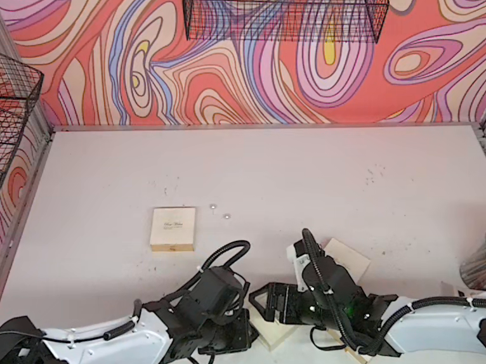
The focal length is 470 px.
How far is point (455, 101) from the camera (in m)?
1.22
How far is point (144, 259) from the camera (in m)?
0.99
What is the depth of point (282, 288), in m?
0.78
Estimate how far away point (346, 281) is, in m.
0.69
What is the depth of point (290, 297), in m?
0.78
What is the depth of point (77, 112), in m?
1.22
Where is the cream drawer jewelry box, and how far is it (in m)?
(172, 229), 0.988 m
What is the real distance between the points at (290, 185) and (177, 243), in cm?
30.5
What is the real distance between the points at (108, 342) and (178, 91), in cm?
76.3
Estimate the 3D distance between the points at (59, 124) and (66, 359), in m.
0.90
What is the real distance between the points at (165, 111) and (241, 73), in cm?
23.1
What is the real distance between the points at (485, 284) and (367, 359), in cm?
29.2
